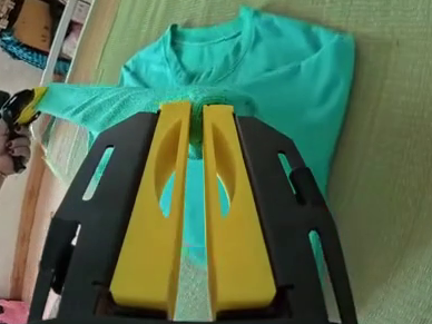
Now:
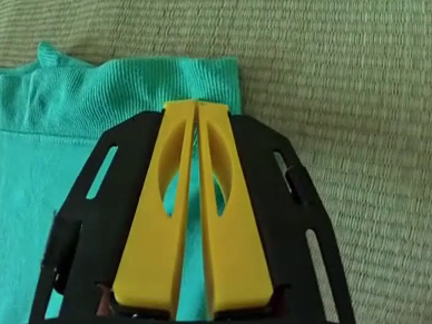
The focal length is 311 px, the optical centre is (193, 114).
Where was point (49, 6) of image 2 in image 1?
out of view
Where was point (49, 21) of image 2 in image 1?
out of view
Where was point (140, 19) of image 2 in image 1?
out of view
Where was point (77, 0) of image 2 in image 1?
out of view
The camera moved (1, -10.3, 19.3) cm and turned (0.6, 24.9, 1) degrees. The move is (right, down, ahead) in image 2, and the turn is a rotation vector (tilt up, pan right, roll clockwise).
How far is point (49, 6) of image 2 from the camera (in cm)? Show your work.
Same point in image 1: out of view, so can't triangulate
Depth by eye ≈ 31.0 cm
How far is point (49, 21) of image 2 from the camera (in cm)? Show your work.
Same point in image 1: out of view, so can't triangulate
Depth by eye ≈ 30.2 cm
